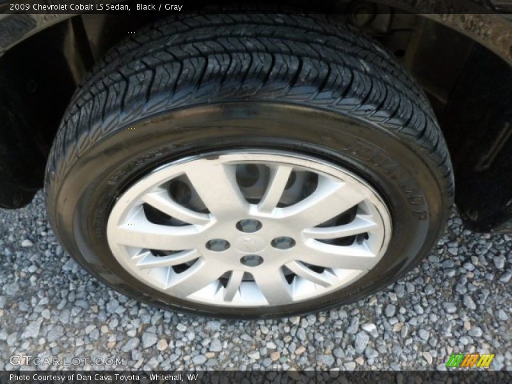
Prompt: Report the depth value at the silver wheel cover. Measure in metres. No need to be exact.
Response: 1.06 meters.

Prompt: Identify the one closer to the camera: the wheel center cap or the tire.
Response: The tire.

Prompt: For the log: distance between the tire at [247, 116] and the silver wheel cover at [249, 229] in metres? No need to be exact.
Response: 0.20 meters.

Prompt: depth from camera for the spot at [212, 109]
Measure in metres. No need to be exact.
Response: 0.92 meters.

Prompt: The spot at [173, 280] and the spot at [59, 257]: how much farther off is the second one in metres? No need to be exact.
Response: 0.19 meters.

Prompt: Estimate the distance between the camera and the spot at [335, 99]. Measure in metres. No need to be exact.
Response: 0.92 meters.

